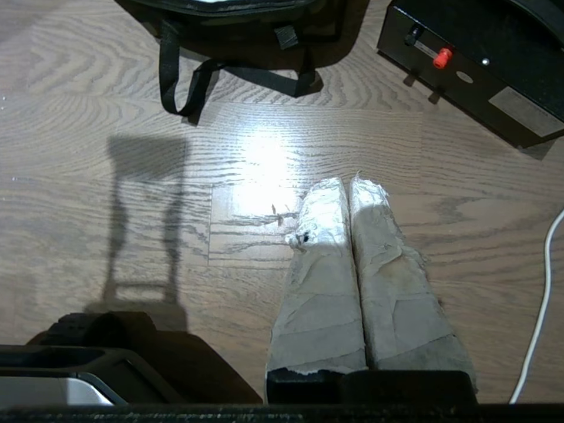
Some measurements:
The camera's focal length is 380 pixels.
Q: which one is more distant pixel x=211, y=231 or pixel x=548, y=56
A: pixel x=211, y=231
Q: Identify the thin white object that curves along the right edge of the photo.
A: It looks like a white cable or cord.
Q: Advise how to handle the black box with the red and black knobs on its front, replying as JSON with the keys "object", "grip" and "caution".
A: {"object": "black box with red and black knobs", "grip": "hold it firmly by the sides of its body", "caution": "avoid pulling on or knocking the knobs, and make sure it is unplugged before moving it"}
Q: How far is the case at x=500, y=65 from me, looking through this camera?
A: 42.6cm
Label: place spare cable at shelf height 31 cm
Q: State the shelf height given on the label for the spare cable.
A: The label gives a shelf height of 31 cm.
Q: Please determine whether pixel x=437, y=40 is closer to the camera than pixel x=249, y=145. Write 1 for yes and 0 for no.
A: 1
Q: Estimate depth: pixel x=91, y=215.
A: 62.6cm
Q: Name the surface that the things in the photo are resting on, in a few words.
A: A wood-grain floor or tabletop.
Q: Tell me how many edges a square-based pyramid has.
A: A square-based pyramid has eight edges.
